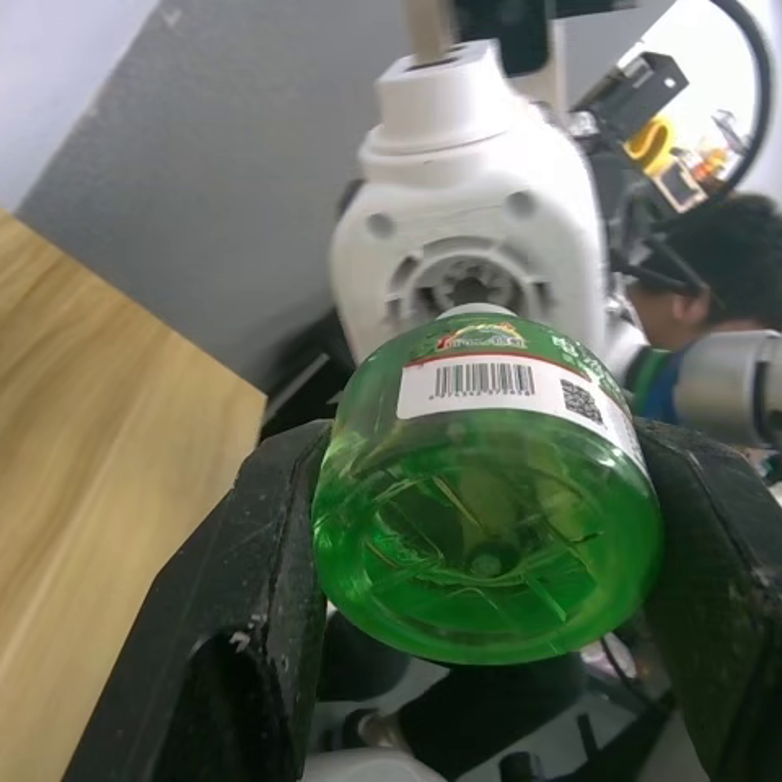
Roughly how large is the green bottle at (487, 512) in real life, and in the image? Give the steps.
Physical size: about 4.7 cm
Endpoints: (487, 315), (487, 663)
Size in the image = 663 - 315 = 348 px
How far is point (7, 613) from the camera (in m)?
0.301
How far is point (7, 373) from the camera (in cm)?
40.3
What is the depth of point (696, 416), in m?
0.341
